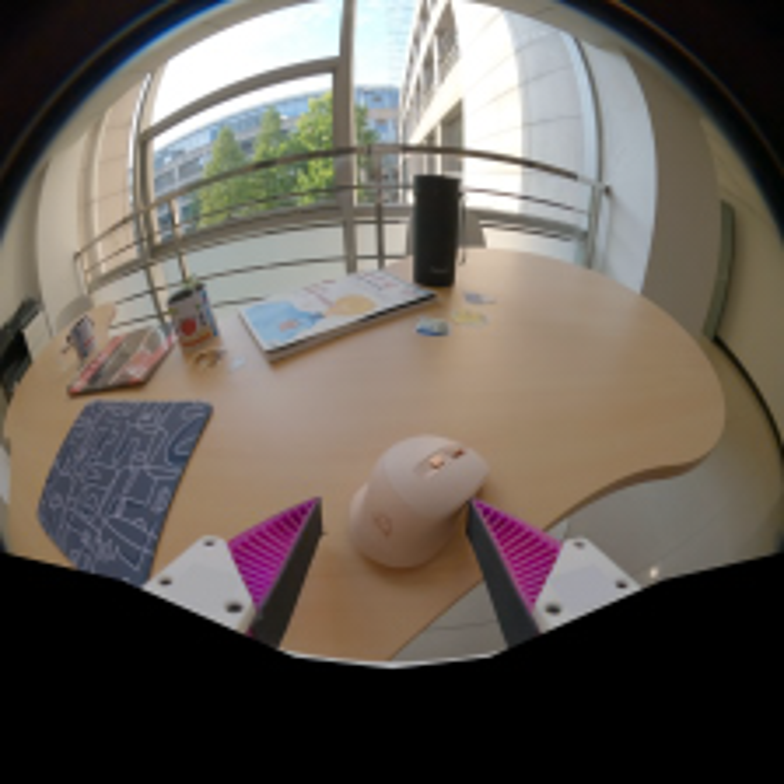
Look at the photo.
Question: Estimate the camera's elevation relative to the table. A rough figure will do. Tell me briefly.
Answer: The camera is at 20 centimetres.

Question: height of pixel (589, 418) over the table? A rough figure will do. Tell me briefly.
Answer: Its height is 0 centimetres.

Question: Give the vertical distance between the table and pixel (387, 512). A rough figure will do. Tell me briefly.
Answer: Its height is 4 centimetres.

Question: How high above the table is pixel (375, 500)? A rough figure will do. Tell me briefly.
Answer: It's 4 centimetres up.

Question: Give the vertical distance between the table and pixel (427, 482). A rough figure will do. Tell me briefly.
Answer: Its height is 5 centimetres.

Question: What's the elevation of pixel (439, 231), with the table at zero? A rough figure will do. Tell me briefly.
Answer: It's 11 centimetres up.

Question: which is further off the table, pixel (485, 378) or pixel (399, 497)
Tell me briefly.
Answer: Pixel (399, 497) is higher.

